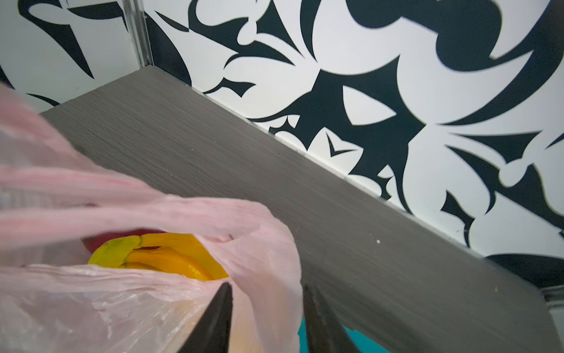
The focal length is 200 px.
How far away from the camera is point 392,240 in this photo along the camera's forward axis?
430mm

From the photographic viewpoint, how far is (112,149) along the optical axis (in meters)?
0.39

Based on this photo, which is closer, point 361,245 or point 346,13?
point 346,13

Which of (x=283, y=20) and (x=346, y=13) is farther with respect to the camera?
(x=283, y=20)

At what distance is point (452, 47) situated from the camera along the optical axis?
307 mm

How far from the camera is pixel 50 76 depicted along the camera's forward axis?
0.43m

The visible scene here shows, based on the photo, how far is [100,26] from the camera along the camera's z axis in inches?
18.44

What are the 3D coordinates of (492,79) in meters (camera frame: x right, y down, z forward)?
(0.347, -0.144, 0.309)

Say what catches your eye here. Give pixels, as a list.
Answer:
- yellow banana (159,256)

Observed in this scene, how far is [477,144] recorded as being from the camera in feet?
1.20

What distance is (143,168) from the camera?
0.38 m

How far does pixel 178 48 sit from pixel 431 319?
0.80 metres

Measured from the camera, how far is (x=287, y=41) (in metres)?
0.41

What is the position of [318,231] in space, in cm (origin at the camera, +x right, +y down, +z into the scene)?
(9.7, 10.1, 39.8)

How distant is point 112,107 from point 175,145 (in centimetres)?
16.9

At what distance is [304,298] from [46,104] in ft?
2.18

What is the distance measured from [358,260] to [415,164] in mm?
238

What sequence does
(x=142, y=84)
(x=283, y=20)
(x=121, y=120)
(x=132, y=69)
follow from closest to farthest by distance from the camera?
(x=283, y=20)
(x=121, y=120)
(x=142, y=84)
(x=132, y=69)
